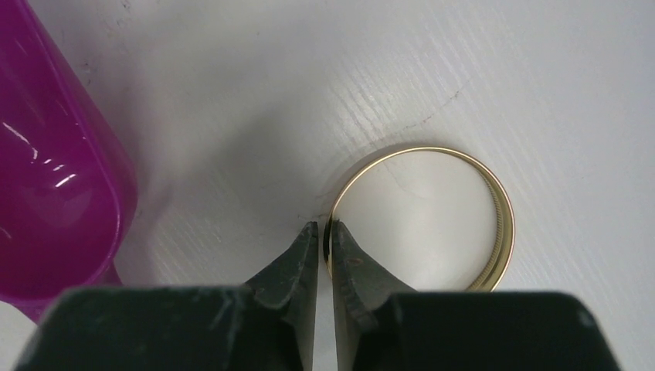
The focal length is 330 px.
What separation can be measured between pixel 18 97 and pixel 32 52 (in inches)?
0.68

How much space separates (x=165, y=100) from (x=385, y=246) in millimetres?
115

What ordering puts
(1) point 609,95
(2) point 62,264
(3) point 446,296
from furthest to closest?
(1) point 609,95, (2) point 62,264, (3) point 446,296

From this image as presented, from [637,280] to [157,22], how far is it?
9.92 inches

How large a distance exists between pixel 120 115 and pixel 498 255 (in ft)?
0.587

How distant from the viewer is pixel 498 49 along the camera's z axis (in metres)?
0.140

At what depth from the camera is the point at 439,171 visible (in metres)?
0.149

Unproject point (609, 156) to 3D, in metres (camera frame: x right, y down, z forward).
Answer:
(0.129, -0.015, 0.152)

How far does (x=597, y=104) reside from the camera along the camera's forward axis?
0.147 m

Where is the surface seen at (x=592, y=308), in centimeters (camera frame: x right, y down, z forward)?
(13.4, 6.1, 16.8)

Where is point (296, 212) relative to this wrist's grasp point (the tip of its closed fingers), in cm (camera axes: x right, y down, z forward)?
(-1.3, -0.7, 0.1)

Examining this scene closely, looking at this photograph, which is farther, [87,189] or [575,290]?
[575,290]

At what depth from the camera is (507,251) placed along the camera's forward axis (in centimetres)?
15.4

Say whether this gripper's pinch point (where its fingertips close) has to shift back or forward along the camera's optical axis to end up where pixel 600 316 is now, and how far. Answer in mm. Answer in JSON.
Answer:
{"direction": "forward", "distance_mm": 20}

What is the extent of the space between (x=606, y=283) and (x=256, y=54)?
0.655ft

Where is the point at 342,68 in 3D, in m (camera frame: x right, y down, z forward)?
(0.006, -0.050, 0.139)

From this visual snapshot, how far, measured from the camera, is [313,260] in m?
0.111

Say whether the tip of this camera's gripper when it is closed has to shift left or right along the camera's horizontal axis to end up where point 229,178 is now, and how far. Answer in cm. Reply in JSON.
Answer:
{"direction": "left", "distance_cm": 4.2}

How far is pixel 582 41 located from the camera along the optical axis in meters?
0.141

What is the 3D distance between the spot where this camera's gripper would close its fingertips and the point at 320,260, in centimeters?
1.7

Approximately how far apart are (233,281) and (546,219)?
15.0cm

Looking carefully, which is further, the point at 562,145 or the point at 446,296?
the point at 562,145

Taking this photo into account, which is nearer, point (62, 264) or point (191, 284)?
point (62, 264)

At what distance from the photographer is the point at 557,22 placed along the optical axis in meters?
0.139

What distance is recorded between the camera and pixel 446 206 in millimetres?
153

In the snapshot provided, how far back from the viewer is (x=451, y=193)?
151 millimetres

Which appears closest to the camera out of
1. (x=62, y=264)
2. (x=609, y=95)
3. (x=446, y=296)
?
(x=446, y=296)
